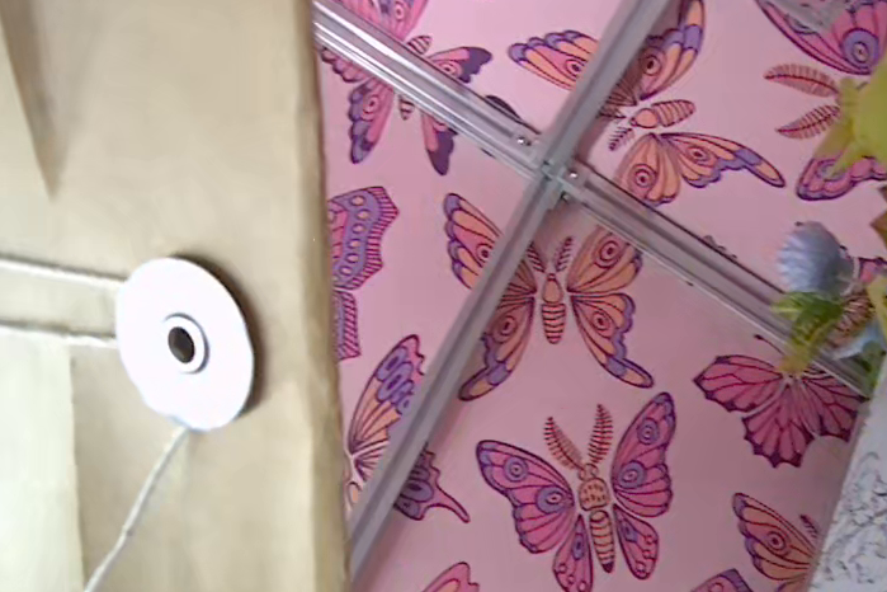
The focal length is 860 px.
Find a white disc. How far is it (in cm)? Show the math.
Position in the image: (179, 315)
Edge pixels: (145, 263), (225, 423)
Apparent span = √((225 - 145)² + (423 - 263)²) = 179 px
Actual span ≈ 2.3 cm
Distance = focal length × actual span / apparent span = 860 × 2.3 / 179 = 11.1 cm
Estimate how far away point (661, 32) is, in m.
0.699
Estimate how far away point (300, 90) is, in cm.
10.0
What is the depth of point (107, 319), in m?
0.122
